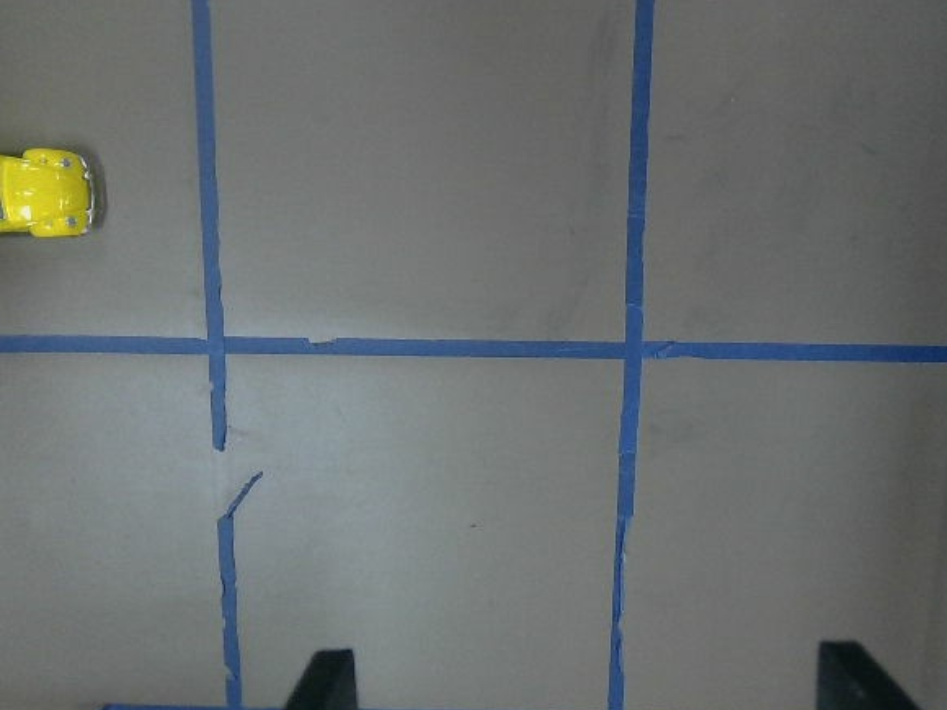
Query: How far should the hand move laterally to line up with the yellow beetle car? (Unit: inches)
Result: left by 10.8
Query: The yellow beetle car — how far ahead of the fingertips along the approach axis? (Unit: inches) Number only.
Result: 10.5
Query: From the gripper's perspective, how far above or below its aim is the yellow beetle car? (Unit: inches)
Result: up by 5.5
